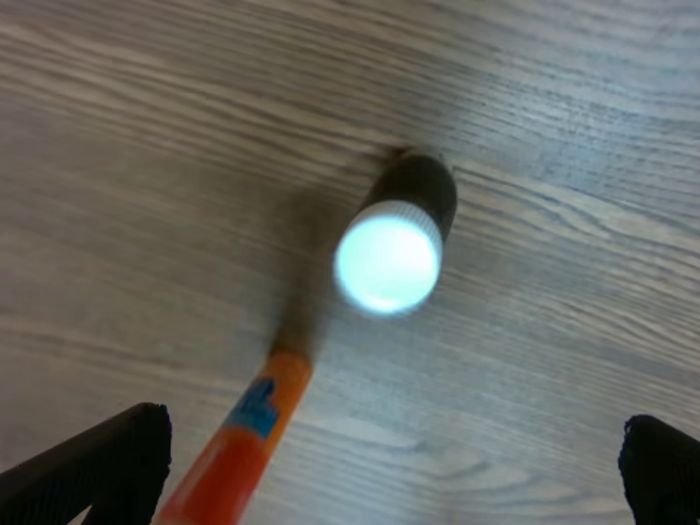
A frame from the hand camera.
Aligning the TCP with the orange Redoxon tube at (x=209, y=500) requires a shift to the left.
Distance from the claw tips to the white cap at (x=387, y=257) is estimated at 5.5 cm.
Counting only the direction the gripper points, the orange Redoxon tube at (x=209, y=500) is ahead of the jaw tips by 4.8 cm.
